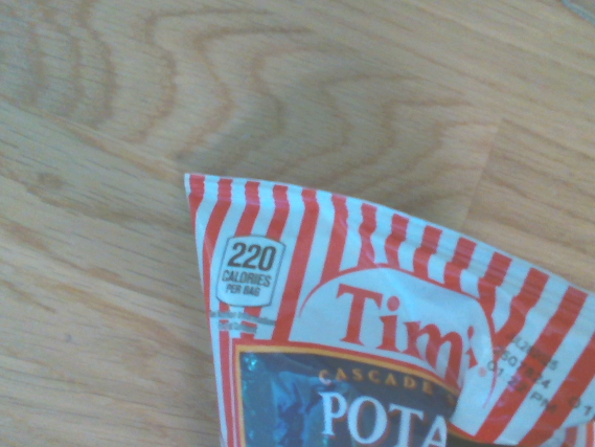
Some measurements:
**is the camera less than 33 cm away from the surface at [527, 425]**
yes

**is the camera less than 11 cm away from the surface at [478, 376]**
no

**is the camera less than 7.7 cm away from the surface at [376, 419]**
no

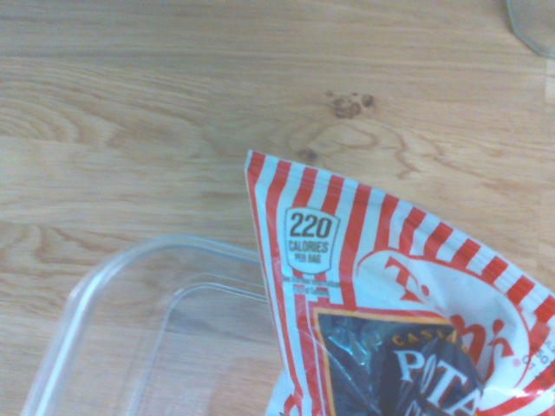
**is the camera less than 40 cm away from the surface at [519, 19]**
yes

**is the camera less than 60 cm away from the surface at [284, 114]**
yes

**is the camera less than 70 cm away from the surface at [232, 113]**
yes

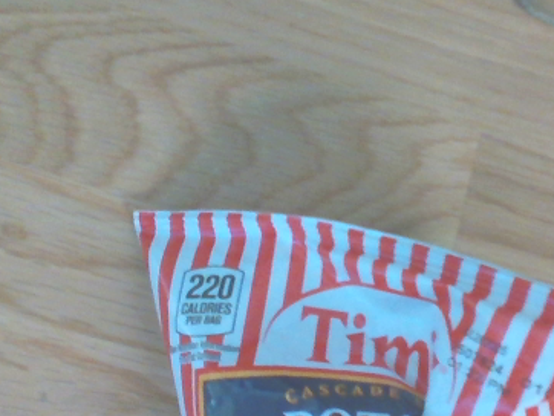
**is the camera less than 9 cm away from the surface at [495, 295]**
no

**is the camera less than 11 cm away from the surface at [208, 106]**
no

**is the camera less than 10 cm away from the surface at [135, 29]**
no

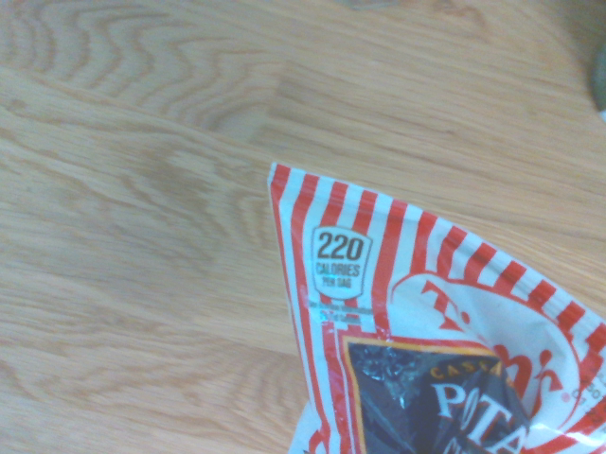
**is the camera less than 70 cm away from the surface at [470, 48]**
yes

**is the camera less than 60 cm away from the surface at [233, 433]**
yes

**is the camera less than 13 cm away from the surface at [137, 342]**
no

